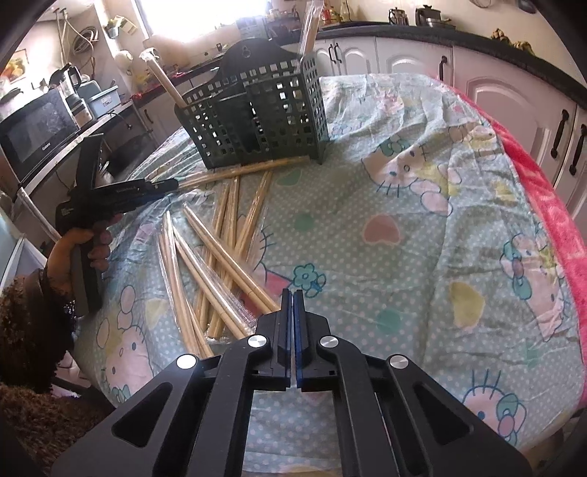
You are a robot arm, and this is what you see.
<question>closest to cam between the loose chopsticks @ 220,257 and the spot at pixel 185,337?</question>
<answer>the spot at pixel 185,337</answer>
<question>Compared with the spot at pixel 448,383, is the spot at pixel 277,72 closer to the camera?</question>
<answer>no</answer>
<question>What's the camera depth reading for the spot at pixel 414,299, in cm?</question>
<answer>12.7 centimetres</answer>
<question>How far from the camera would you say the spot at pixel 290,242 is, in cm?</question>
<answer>18.2 centimetres</answer>
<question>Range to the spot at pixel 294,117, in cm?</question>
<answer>21.1 centimetres</answer>
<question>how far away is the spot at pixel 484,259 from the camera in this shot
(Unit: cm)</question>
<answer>12.5 centimetres</answer>
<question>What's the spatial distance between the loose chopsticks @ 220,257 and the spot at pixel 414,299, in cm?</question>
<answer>15.4 centimetres</answer>
